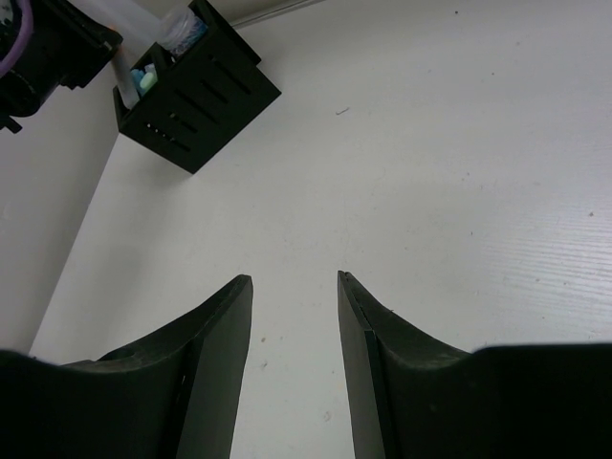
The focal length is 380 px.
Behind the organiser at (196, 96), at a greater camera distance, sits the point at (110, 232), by 18 centimetres.
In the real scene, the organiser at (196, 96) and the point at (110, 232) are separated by 33 centimetres, point to point.
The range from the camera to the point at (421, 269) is 35 centimetres.
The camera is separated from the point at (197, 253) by 52 centimetres.
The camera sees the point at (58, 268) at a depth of 77 centimetres.
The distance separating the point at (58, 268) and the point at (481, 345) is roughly 80 centimetres.
